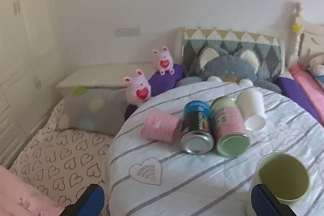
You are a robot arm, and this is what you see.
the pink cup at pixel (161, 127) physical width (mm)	72
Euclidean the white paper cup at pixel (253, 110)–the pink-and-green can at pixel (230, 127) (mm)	99
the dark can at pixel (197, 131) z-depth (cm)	32.9
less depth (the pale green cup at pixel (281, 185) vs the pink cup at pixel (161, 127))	pale green cup
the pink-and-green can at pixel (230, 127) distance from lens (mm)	331
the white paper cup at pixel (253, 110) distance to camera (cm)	38.6
